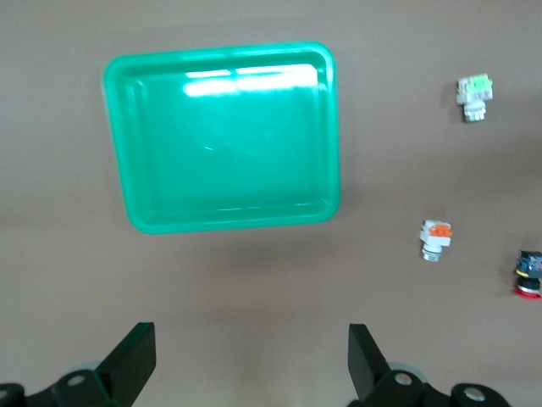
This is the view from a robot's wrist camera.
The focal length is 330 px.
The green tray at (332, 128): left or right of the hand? right
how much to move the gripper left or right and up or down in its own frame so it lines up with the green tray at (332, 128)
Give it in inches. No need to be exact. right: 4, up: 6
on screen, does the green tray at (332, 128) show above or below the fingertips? above
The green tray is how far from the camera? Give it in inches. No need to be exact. 19
